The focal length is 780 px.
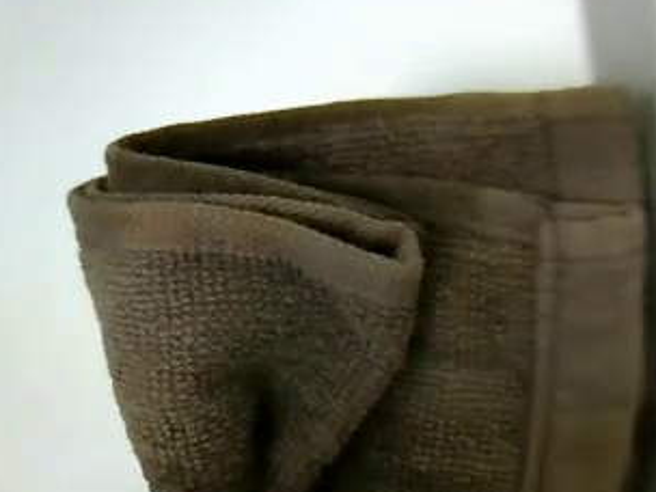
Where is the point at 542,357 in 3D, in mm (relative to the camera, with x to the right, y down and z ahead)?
(35, 17, 124)

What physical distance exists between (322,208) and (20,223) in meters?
0.085

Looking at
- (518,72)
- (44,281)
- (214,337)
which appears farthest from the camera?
(44,281)

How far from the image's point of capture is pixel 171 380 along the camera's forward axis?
0.112 metres

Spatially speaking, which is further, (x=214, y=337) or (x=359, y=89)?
(x=359, y=89)

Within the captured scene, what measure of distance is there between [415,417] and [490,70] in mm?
66

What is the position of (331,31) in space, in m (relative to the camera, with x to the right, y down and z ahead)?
(0.001, -0.042, 0.152)

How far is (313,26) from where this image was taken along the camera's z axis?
15.2 centimetres

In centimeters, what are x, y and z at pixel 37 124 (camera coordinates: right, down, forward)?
(-6.4, -2.8, 16.7)

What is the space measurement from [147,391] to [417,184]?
0.053m

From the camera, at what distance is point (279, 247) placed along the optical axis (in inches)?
4.41

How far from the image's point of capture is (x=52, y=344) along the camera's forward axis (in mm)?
171

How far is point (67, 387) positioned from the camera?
17.1 cm

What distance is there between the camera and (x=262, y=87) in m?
0.155

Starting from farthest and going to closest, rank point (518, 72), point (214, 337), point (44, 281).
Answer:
point (44, 281) → point (518, 72) → point (214, 337)

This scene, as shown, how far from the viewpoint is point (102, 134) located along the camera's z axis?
164mm

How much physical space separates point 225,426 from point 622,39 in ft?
0.311

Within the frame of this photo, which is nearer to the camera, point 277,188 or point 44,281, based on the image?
point 277,188

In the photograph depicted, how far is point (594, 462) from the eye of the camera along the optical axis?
125mm

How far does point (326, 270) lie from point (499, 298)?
0.030 metres

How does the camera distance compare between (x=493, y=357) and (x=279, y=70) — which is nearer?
(x=493, y=357)

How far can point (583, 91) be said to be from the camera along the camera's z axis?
12.1 centimetres

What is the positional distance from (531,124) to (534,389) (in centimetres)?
4.2
